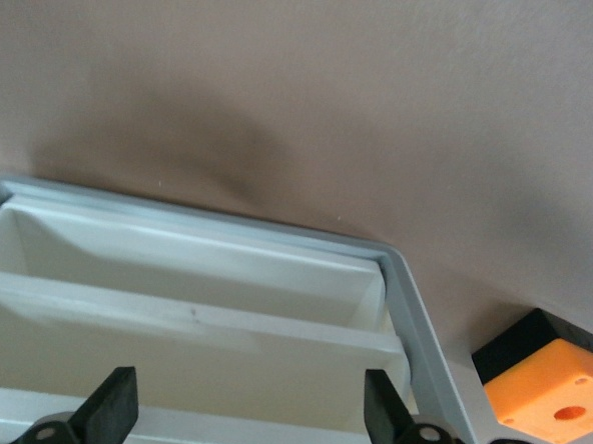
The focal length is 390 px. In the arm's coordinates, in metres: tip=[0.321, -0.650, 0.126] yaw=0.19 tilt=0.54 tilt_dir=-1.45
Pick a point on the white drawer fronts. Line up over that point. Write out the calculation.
White drawer fronts: pixel (181, 330)
Where the gripper would land: (267, 226)
Error right in the picture ≈ -0.042 m
Error up in the picture ≈ -0.013 m
Picture right, in the arm's axes = (cos(yaw), sin(yaw)) = (cos(0.19), sin(0.19)) = (0.982, 0.189)
Picture up, in the arm's axes = (-sin(yaw), cos(yaw)) = (-0.189, 0.982)
Move = error right * picture right + error up * picture up = -0.042 * (0.982, 0.189) + (-0.013) * (-0.189, 0.982) = (-0.039, -0.021) m
New position = tip + move = (0.321, -0.650) + (-0.039, -0.021) = (0.282, -0.671) m
Length of the move = sqrt((-0.039)^2 + (-0.021)^2) = 0.044 m
Lined up before the move (within 0.02 m)? 0.044 >= 0.02, so no
